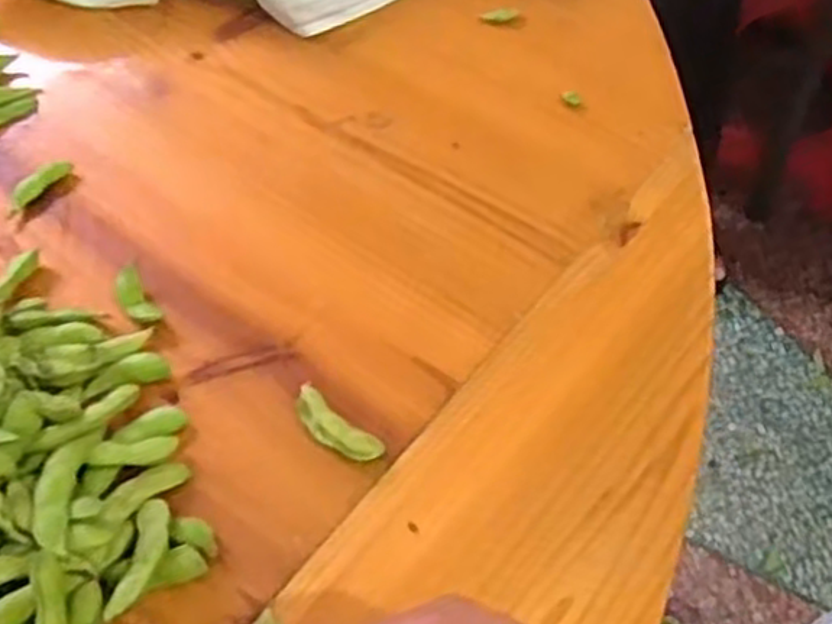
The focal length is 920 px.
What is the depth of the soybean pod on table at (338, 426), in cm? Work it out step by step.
Edges: (298, 391), (383, 458)
True size ≈ 4.5 cm
Size in pixels = √((383 − 298)² + (458 − 391)²) = 108 px
Distance from the camera = focal length × true size ÷ size in pixels = 920 × 4.5 ÷ 108 = 38.3 cm
